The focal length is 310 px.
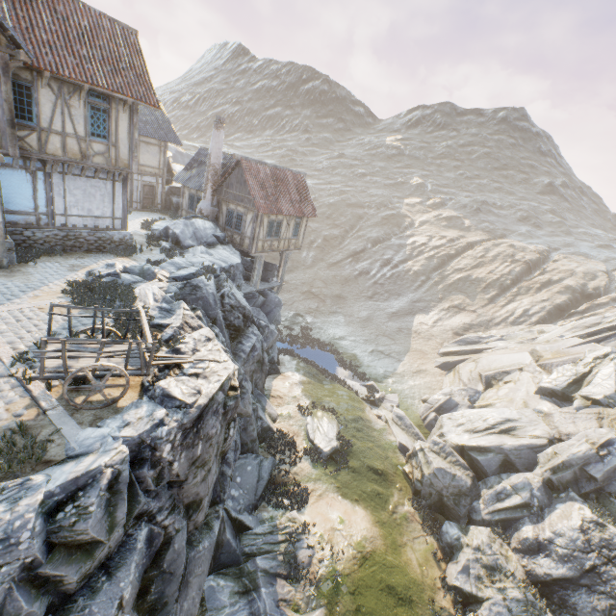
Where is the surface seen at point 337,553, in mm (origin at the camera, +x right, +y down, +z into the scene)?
(1112, 9319, 11672)

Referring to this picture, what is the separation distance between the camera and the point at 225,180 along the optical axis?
21578mm

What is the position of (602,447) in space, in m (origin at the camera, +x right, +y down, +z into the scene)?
(13.60, 6.43, 14.24)

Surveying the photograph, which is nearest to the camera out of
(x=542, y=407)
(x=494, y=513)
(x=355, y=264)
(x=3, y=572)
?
(x=3, y=572)

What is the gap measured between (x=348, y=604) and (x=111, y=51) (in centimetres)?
2326

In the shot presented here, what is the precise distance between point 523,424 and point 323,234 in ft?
132

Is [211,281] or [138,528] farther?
[211,281]

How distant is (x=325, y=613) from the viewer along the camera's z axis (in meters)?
10.1

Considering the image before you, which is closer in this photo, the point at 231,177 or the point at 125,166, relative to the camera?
the point at 125,166

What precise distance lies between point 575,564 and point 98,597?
16441 mm

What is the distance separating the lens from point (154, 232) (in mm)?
20469

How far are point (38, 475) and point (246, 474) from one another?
9.16 m

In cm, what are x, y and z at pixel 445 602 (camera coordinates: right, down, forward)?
(540, 1158, 1212)

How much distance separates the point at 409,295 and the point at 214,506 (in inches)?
1451

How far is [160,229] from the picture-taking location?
19922 millimetres

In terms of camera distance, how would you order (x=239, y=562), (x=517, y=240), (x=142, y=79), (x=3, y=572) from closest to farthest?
(x=3, y=572), (x=239, y=562), (x=142, y=79), (x=517, y=240)

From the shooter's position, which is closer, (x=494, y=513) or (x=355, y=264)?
(x=494, y=513)

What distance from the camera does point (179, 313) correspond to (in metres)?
10.9

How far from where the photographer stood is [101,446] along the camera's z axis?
5.91 m

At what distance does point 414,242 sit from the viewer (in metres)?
51.3

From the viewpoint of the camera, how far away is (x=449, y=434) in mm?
19547

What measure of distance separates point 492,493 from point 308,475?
9380 mm

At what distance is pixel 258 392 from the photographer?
18.0m
